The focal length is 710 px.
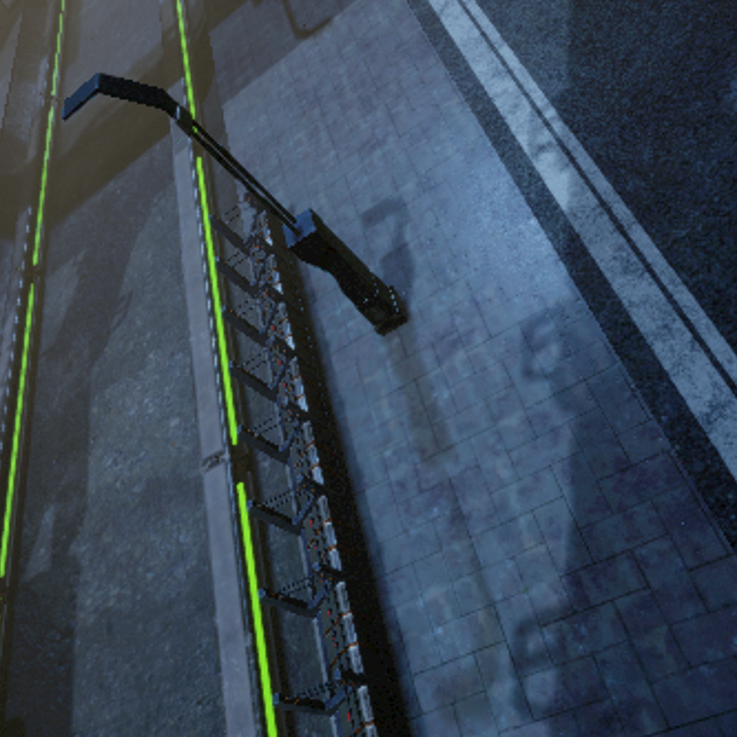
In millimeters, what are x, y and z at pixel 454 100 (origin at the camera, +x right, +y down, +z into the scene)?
(1501, -4835, 12722)

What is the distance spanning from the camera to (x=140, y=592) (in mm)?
13018

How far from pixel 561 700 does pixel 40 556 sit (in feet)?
38.3

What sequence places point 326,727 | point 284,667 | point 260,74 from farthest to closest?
point 260,74
point 284,667
point 326,727

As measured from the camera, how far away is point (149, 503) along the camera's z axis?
13939 millimetres

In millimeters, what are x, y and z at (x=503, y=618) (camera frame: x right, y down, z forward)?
(1498, 2843, 8395)

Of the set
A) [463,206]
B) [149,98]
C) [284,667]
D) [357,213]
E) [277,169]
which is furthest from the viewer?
[277,169]

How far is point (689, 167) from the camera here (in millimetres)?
9684

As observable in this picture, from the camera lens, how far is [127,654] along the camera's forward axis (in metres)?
12.5

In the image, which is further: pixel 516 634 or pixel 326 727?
pixel 326 727

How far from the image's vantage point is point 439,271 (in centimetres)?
1116

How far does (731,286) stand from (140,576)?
10834mm

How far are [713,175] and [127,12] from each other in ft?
83.8

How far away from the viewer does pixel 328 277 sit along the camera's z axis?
489 inches

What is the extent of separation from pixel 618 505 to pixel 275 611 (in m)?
5.69

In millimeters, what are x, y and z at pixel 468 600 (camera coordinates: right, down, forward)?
(1139, 2749, 8689)

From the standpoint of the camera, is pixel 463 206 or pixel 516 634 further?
pixel 463 206

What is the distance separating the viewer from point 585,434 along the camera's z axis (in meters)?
8.84

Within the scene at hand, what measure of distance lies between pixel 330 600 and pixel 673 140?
25.2ft

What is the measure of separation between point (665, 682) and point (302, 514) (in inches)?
185

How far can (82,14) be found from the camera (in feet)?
98.7

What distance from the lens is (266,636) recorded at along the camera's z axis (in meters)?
11.0

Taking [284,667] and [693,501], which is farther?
[284,667]
